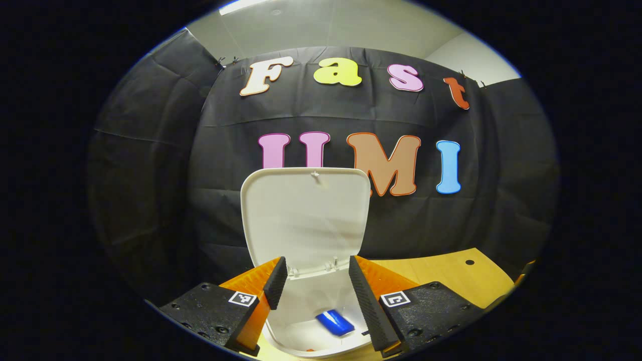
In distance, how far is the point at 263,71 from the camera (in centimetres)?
62.0

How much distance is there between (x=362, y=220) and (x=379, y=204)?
432mm

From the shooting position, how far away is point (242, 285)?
0.07m

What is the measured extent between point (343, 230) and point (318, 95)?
0.64 meters

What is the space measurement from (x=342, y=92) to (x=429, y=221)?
791 mm

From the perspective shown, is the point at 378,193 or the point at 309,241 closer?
the point at 309,241

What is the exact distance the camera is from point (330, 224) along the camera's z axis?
0.21 m

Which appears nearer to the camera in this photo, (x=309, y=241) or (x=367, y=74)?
(x=309, y=241)

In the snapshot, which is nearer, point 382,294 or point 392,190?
point 382,294

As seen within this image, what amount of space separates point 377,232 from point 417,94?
2.546ft

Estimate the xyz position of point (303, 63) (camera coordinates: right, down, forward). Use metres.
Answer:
(-0.090, -0.691, 0.597)

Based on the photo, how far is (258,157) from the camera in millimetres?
646

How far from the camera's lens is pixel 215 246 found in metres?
0.68

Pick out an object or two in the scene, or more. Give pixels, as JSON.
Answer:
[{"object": "wooden table", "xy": [441, 273]}, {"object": "open white bin", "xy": [301, 313]}, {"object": "blue pop can", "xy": [334, 322]}]

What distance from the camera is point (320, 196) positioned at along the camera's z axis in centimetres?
19.7

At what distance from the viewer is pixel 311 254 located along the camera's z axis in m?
0.22

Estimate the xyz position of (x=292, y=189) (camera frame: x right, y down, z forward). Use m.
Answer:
(-0.032, 0.010, 0.179)

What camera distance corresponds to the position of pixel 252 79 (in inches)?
24.61
